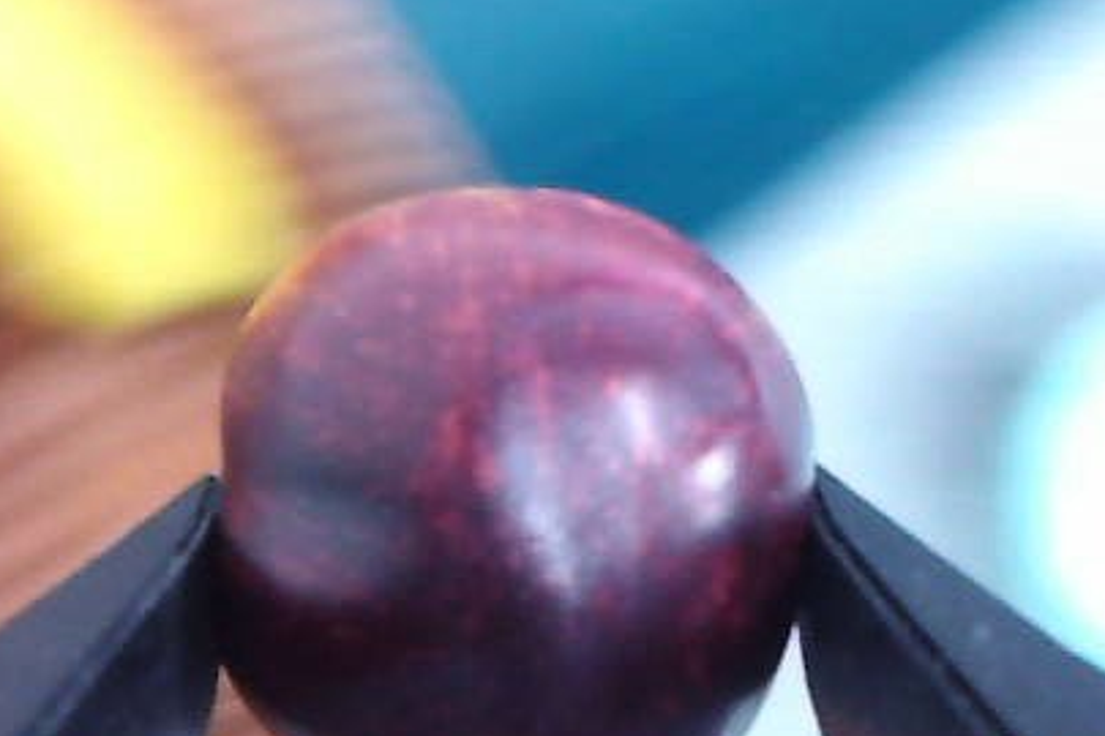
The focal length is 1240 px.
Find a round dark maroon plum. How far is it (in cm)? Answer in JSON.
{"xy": [514, 519], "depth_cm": 9.0}
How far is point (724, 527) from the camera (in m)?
0.095
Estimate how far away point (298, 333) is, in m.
0.104
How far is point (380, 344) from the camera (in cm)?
9.9
